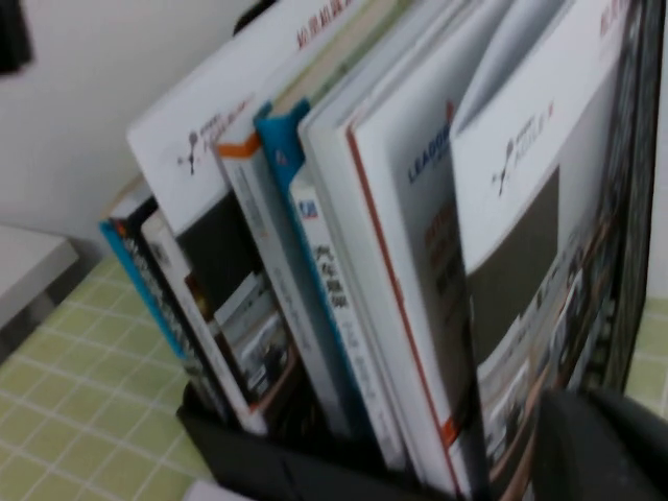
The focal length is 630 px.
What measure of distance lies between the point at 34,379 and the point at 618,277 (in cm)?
50.1

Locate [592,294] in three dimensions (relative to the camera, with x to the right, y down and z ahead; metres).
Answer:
(0.151, 0.021, 0.359)

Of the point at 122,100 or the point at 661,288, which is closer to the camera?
the point at 661,288

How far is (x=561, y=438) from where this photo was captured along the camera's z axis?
0.097 metres

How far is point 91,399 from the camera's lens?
552 mm

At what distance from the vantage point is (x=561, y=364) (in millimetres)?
336

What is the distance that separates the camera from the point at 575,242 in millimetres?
305

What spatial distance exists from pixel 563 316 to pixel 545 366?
0.027 metres

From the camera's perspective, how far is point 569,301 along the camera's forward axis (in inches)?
12.67

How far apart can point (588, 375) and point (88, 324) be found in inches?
18.24

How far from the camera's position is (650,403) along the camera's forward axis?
0.421m

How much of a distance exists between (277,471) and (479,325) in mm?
213

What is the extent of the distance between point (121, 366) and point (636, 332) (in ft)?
1.395

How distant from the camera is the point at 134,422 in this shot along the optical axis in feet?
1.706

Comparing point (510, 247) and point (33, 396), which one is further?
point (33, 396)

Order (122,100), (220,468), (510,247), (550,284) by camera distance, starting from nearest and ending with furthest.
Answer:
(510,247) < (550,284) < (220,468) < (122,100)

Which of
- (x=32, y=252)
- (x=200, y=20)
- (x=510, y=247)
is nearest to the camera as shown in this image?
(x=510, y=247)

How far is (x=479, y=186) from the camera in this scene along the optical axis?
196mm

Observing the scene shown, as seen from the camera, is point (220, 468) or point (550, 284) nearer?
point (550, 284)

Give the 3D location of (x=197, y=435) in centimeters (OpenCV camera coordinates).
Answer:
(-8.5, 11.9, 42.4)

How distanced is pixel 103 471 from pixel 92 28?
0.395 meters

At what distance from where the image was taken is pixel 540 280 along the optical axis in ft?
0.897

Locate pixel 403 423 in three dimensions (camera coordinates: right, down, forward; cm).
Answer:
(3.9, 8.2, 31.2)
